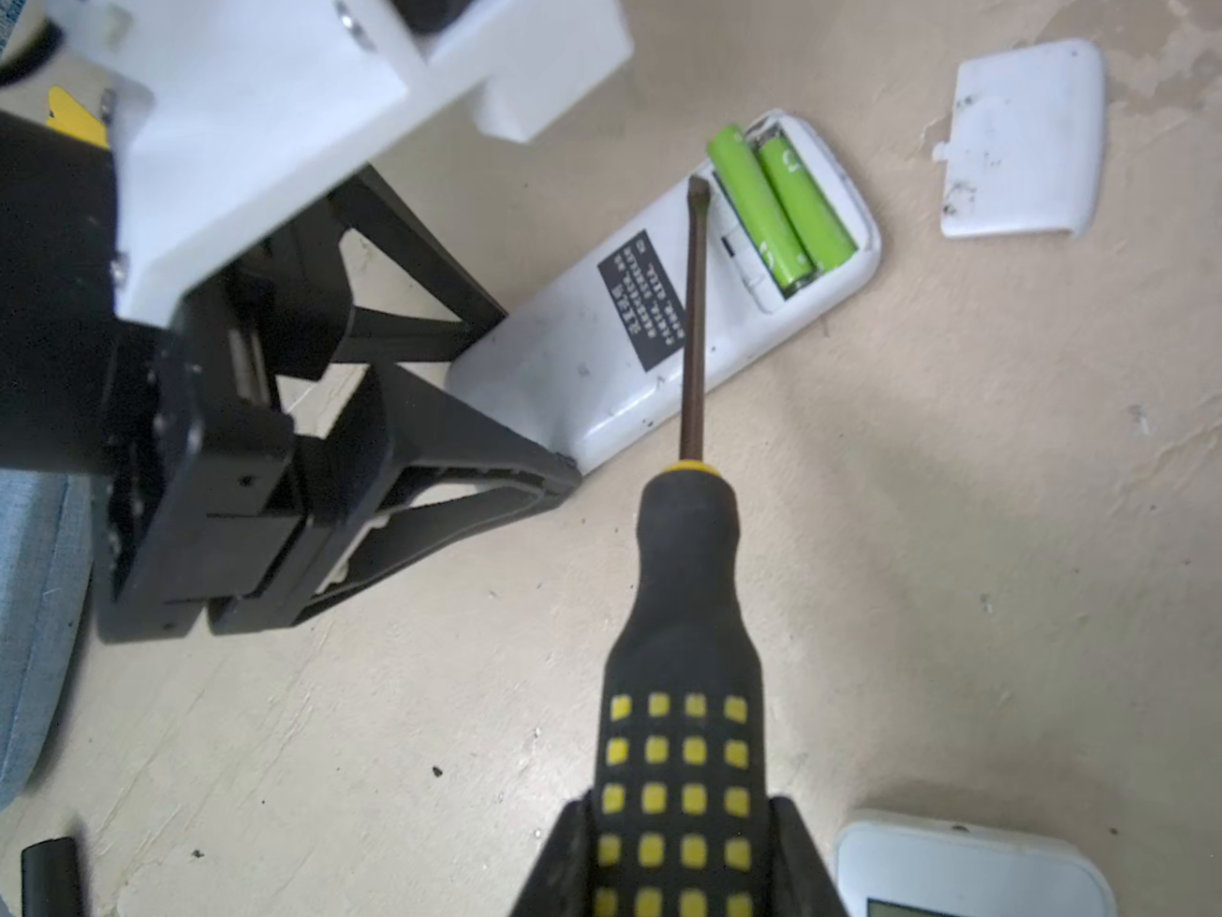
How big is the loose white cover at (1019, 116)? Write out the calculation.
True size ≈ 4.9 cm
Edges: (1018, 48), (1023, 233)
Size in the image = √((1023 - 1018)² + (233 - 48)²) = 185 px
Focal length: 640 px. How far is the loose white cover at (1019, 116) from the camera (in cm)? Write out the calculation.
Distance = focal length · true size / size in the image = 640 · 4.9 / 185 = 17.0 cm
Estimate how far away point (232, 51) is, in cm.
9.3
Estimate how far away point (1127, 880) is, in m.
0.134
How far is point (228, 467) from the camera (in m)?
0.096
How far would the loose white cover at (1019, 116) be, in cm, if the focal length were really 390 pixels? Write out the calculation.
Distance = focal length · true size / size in the image = 390 · 4.9 / 185 = 10.3 cm
